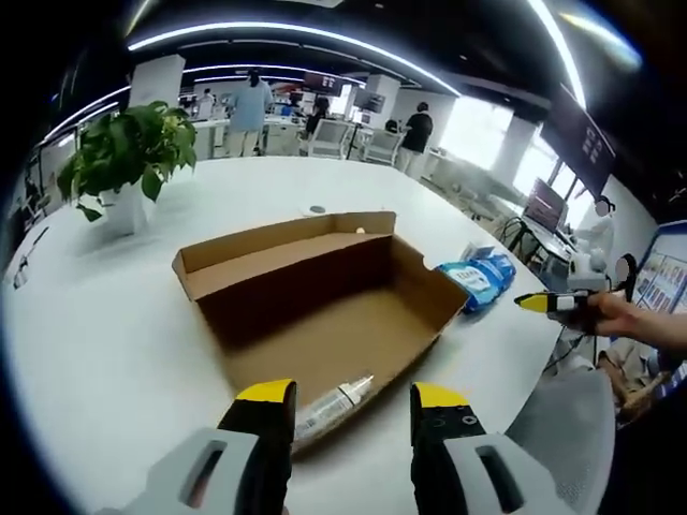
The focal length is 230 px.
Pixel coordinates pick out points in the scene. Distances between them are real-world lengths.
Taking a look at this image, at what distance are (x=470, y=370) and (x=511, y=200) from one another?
4.403 meters

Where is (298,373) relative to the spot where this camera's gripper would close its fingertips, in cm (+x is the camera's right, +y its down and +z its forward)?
(-5.9, 5.5, 10.9)

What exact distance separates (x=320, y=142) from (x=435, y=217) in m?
2.178

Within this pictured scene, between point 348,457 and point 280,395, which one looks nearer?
point 280,395

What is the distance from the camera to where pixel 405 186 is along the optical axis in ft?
3.051

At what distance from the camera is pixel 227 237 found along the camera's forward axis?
0.997 ft

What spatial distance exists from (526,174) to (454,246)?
13.798 ft

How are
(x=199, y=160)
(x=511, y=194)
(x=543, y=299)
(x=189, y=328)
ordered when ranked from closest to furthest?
(x=189, y=328)
(x=543, y=299)
(x=199, y=160)
(x=511, y=194)

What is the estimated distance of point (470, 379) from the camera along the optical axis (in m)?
0.277

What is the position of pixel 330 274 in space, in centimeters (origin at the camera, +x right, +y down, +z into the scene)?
(-3.1, -0.7, 29.4)

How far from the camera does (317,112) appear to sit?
6.907ft

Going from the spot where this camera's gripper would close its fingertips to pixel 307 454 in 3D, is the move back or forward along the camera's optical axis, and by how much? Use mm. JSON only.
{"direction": "forward", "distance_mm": 46}

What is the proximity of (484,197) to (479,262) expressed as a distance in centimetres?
252.1

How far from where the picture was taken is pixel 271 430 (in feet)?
0.209

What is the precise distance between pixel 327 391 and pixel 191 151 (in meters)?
0.552

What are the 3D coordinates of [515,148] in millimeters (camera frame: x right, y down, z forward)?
(3078, -2489, 2913)

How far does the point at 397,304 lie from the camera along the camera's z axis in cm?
35.8

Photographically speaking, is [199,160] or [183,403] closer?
[183,403]

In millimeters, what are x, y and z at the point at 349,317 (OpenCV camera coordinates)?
(-6, 52, 314)

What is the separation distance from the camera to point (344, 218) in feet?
1.377

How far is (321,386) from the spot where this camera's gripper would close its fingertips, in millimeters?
128

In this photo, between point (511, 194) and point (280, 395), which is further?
point (511, 194)

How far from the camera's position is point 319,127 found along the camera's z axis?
207.3 centimetres

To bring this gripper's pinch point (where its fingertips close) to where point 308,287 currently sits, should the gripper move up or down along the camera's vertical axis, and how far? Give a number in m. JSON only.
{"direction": "up", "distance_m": 0.041}

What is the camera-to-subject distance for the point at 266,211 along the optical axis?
1.570ft

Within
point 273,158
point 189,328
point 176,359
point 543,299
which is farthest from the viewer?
point 273,158

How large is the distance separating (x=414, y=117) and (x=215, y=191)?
315.5 cm
